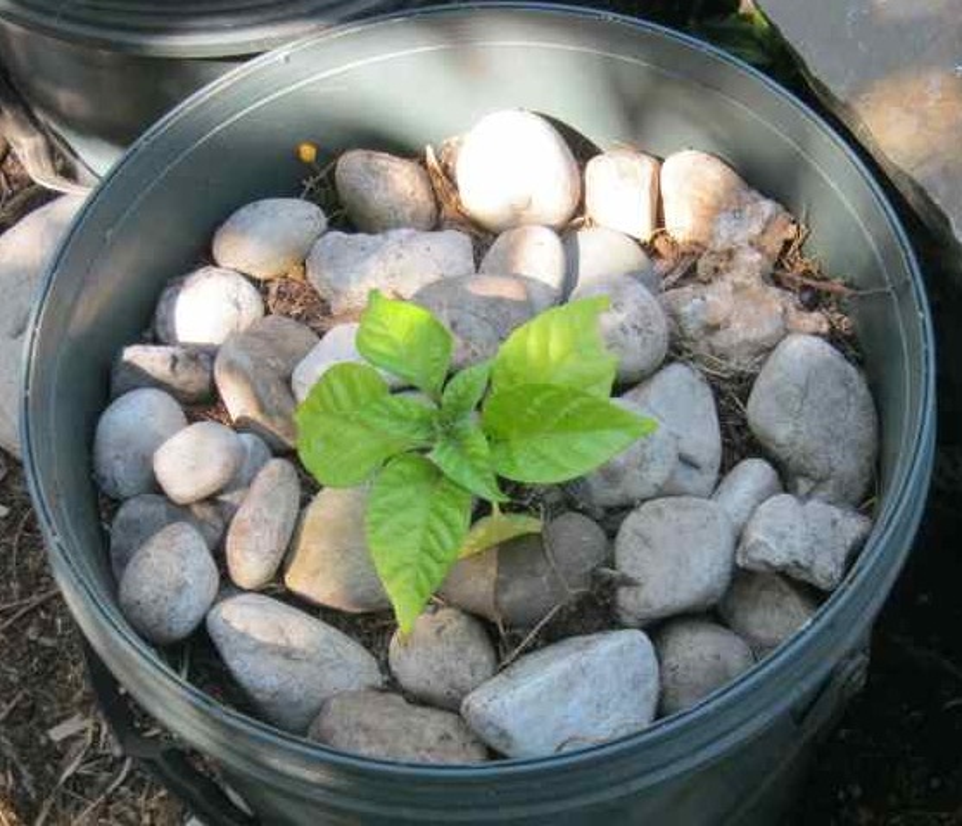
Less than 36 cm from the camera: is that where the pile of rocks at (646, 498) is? No.
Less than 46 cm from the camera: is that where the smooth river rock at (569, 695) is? No.
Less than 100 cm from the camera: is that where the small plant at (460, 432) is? Yes.
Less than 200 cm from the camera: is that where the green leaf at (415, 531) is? Yes.
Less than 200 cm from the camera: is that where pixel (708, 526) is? Yes.
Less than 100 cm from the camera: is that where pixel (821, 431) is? Yes.
